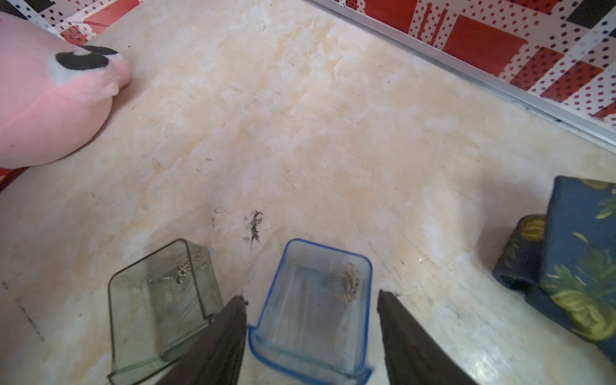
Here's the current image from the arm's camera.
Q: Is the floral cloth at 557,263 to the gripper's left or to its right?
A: right
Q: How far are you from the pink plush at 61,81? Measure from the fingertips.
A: 21.7 cm
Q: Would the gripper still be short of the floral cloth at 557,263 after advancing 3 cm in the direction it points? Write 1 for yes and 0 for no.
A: 0
